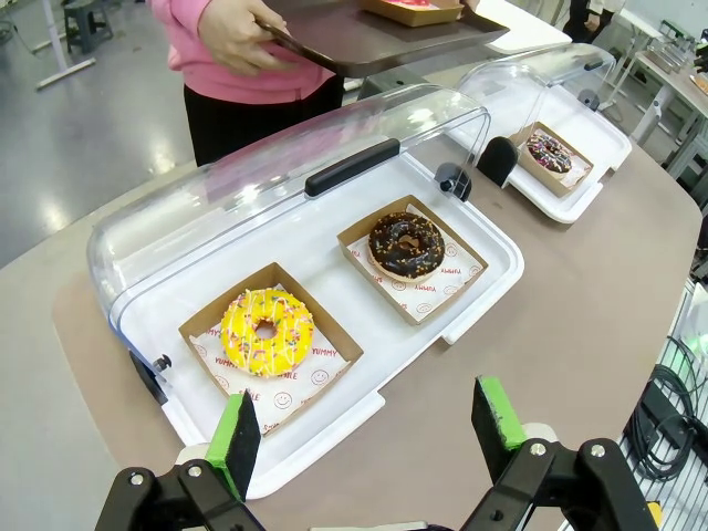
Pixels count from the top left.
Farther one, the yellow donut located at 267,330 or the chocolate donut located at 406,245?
chocolate donut

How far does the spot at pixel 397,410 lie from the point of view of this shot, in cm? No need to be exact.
40

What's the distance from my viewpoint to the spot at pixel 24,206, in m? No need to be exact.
1.54

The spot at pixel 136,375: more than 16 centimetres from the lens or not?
Yes.

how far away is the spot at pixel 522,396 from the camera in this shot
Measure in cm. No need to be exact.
43

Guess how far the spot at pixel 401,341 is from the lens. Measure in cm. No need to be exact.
43

